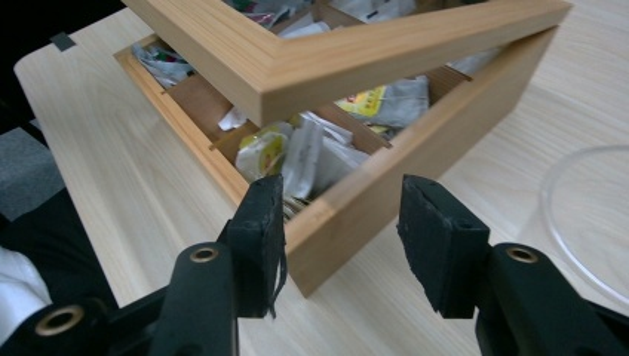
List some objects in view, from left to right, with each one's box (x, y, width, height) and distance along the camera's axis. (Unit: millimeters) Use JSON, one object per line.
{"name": "wooden box", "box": [116, 0, 454, 297], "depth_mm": 214}
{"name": "clear plastic packet", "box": [132, 43, 62, 46], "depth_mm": 233}
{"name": "clear plastic packet", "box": [236, 122, 56, 60], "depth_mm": 185}
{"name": "clear plastic packet", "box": [282, 120, 41, 79], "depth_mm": 168}
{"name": "clear plastic packet", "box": [312, 138, 57, 58], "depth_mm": 186}
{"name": "clear plastic packet", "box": [335, 76, 94, 52], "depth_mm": 208}
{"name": "yellow packet", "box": [335, 86, 51, 31], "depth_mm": 209}

